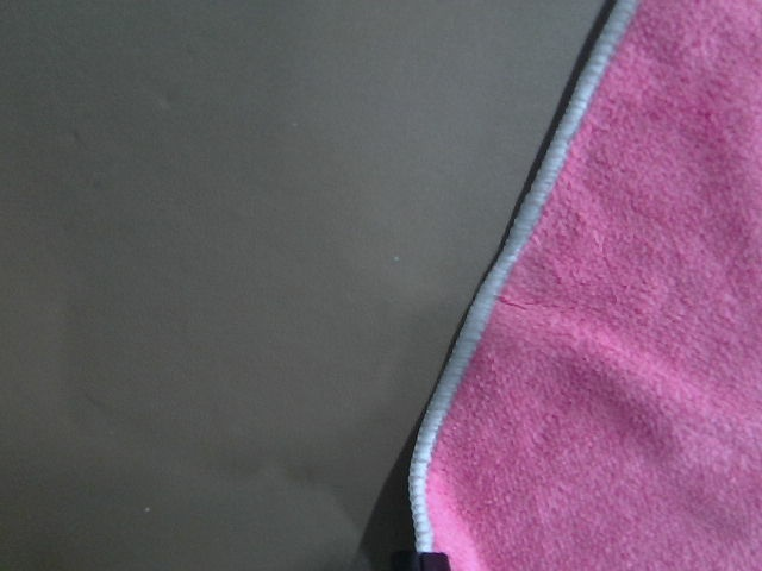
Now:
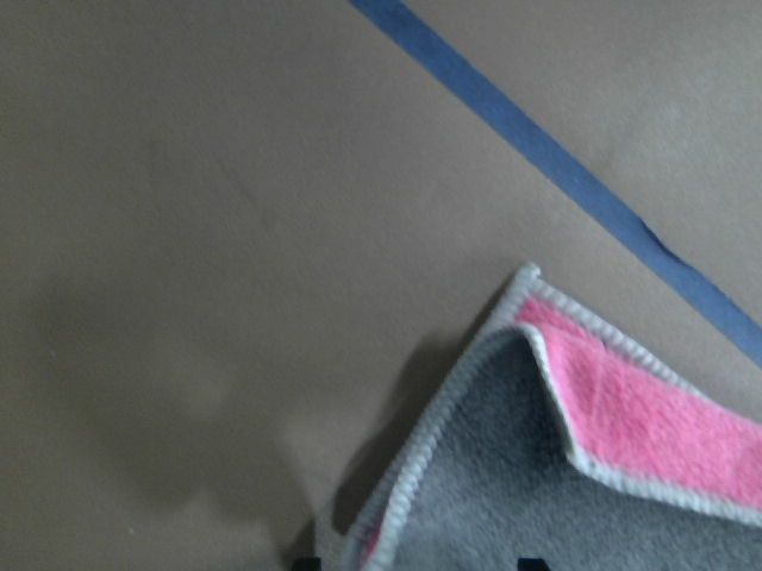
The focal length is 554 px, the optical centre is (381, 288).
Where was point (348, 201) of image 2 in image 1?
out of view
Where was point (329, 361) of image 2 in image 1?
[491, 63]
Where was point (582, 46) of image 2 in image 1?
out of view
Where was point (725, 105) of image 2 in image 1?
out of view
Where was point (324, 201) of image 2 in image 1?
out of view
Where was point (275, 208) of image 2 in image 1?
out of view
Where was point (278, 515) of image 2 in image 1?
[485, 211]
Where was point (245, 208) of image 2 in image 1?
out of view
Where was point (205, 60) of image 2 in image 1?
out of view
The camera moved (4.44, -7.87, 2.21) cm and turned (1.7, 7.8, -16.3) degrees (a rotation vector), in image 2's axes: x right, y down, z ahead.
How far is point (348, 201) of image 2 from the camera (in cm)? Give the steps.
Same point in image 1: out of view, so can't triangulate
Depth ≈ 16.1 cm
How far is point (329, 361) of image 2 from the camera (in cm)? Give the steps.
Same point in image 1: (491, 63)
Lens distortion: small
Without the rotation = (491, 63) rotated by (-1.7, -7.8, 16.3) degrees = (468, 115)
Parallax in y = 115 - 361 = -246 px
Pixels from centre = 115 - 288 = -173 px
Depth = (focal length · move down - pixels from centre · move ahead) / parallax = (554 · (-7.87) - (-173) · 2.21) / (-246) = (-4359.98 - (-382.33)) / (-246) = -3977.65 / (-246) = 16.2 cm
